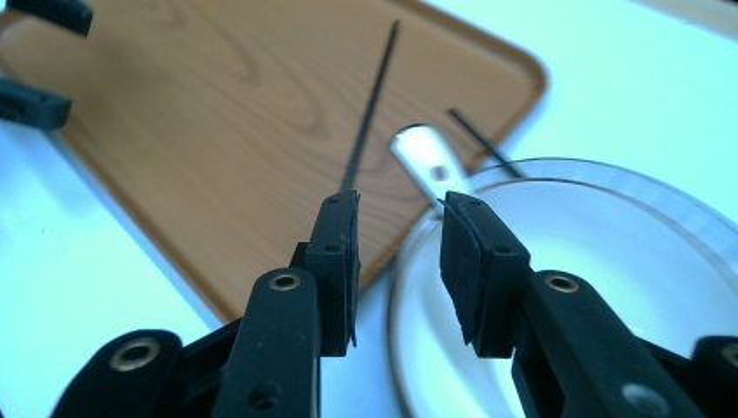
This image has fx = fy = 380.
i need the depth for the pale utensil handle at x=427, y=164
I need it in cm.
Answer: 13.3cm.
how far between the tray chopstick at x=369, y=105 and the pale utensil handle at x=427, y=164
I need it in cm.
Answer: 14.2cm.
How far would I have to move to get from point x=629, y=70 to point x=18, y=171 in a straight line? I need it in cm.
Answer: 42.9cm.
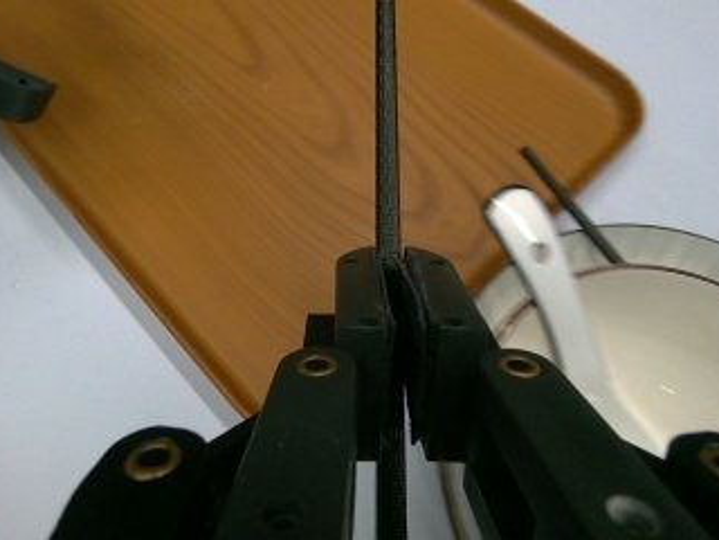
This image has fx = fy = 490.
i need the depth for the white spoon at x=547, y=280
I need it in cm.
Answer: 13.8cm.
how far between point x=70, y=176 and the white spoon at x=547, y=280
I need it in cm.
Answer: 21.9cm.
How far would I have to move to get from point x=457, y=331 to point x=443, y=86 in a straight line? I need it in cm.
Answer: 22.9cm.
